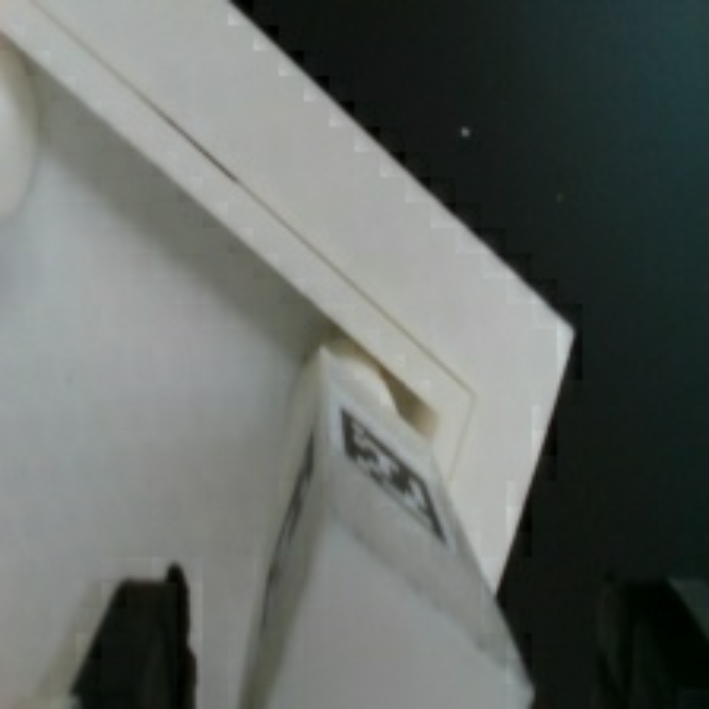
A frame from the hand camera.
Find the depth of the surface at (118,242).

14.5 centimeters

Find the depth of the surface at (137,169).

14.4 centimeters

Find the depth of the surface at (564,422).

16.6 centimeters

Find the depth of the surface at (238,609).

15.8 centimeters

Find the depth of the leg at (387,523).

7.2 centimeters

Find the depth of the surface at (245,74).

12.1 centimeters

